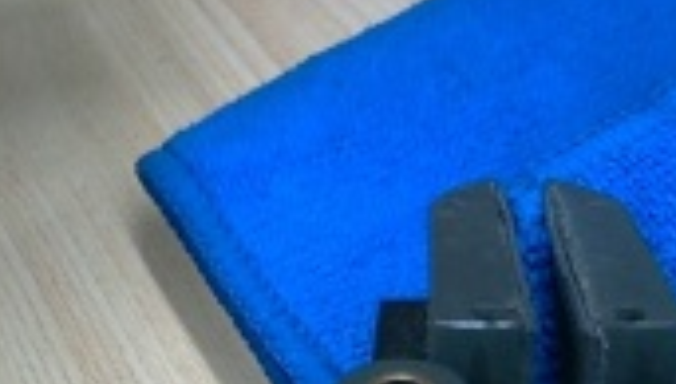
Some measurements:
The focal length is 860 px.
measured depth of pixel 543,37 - 180mm.
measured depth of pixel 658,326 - 72mm.
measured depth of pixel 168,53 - 203mm.
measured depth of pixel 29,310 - 168mm.
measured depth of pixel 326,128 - 171mm.
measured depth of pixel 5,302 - 169mm.
